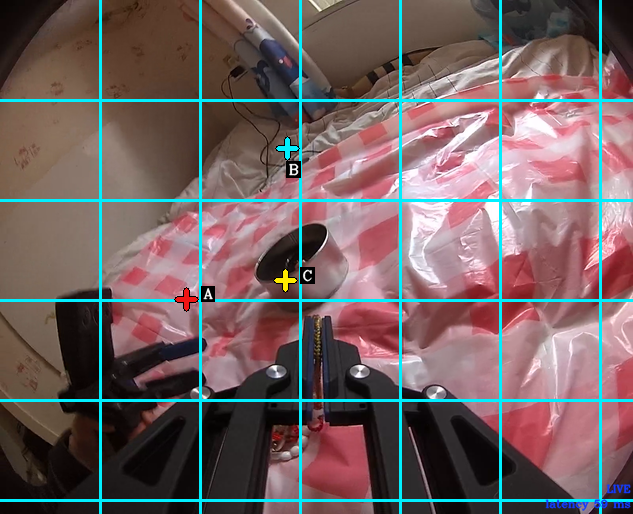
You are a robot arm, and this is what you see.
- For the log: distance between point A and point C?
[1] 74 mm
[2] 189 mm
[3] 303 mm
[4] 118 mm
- [3]
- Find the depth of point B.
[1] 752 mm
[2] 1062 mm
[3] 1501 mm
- [1]
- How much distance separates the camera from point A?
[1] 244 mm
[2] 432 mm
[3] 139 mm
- [2]
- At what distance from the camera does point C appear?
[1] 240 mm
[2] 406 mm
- [1]
